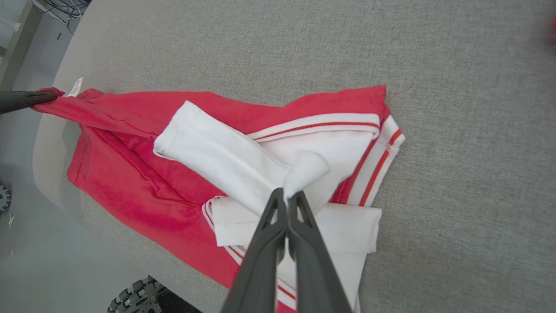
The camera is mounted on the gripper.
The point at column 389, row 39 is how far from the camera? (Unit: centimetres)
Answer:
17.2cm or so.
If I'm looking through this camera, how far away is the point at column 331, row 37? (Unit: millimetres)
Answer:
Close to 193mm.
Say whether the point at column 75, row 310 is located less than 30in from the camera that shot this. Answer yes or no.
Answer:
No.
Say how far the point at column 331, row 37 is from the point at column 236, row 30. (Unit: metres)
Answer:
They're about 0.106m apart.
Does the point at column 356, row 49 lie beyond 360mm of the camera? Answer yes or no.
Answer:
No.
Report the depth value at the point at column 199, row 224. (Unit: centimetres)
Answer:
About 20.1cm from the camera.
